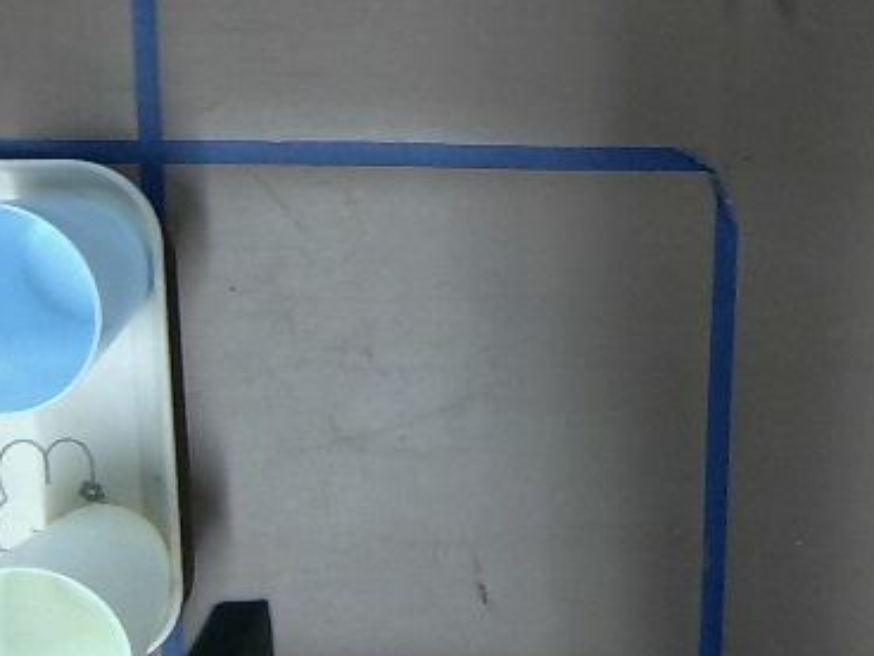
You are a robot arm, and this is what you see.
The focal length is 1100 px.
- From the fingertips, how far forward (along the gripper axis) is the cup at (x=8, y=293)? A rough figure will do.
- 29 centimeters more.
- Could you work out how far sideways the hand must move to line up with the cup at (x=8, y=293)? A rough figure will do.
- My estimate is 23 centimeters left.
